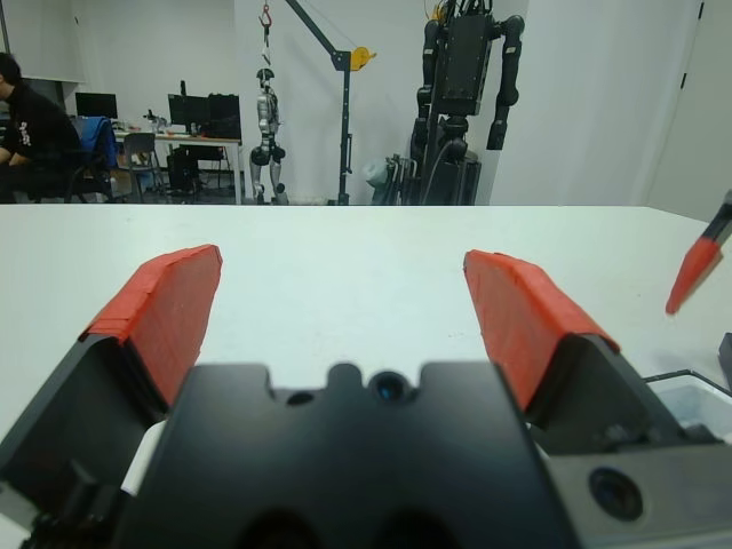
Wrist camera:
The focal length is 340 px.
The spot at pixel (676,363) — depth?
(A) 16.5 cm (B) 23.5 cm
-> (B) 23.5 cm
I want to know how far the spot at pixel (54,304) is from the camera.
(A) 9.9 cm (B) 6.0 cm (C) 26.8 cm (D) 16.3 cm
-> (C) 26.8 cm
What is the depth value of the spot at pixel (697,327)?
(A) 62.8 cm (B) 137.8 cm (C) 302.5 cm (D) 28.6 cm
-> (D) 28.6 cm
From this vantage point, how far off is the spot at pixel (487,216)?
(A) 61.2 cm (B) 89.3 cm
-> (A) 61.2 cm
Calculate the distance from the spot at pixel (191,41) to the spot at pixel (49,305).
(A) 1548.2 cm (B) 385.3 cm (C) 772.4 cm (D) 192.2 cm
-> (B) 385.3 cm
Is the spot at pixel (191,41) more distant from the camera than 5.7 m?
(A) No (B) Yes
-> (A) No
